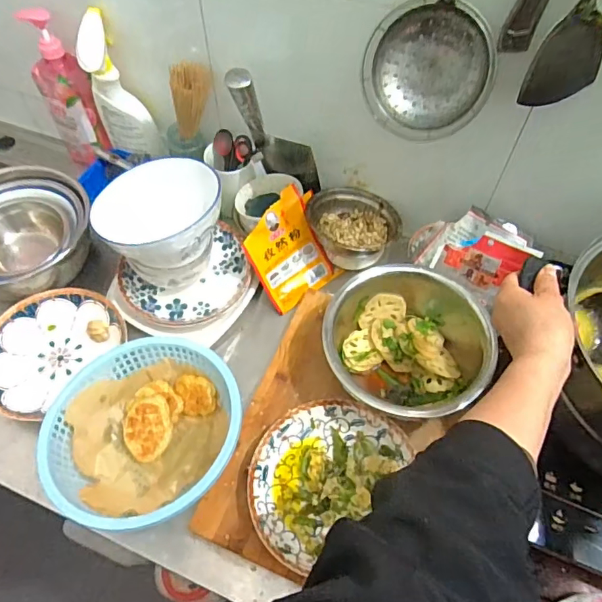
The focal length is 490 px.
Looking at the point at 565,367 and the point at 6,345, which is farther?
the point at 6,345

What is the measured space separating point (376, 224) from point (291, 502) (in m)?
0.438

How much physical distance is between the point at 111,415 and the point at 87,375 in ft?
0.216

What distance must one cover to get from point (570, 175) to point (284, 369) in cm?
47.1

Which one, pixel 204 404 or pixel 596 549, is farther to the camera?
pixel 204 404

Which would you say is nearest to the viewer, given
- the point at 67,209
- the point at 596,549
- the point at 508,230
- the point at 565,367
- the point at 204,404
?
the point at 565,367

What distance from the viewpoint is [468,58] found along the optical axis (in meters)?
0.501

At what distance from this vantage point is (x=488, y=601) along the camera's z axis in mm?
241

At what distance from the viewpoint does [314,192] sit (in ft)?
2.611

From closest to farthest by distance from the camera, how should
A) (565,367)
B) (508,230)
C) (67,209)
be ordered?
(565,367), (508,230), (67,209)

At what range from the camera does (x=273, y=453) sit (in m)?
0.617

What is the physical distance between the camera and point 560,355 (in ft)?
1.335

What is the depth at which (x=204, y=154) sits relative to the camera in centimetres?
81.2

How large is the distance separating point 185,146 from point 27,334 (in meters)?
0.389

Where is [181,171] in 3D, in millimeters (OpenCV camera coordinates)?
(-170, -184, 703)

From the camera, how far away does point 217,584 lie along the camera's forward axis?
1.942ft

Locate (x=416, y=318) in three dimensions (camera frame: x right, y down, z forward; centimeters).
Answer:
(16.8, 2.5, 71.8)

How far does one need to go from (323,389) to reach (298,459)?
0.105 metres

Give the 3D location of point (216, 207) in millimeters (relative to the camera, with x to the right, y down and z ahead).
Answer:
(-112, -124, 653)

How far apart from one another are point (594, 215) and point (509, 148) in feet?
0.502

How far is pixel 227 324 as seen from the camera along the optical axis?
0.746 metres

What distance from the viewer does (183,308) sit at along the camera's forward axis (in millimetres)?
752

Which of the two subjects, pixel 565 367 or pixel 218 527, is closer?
pixel 565 367
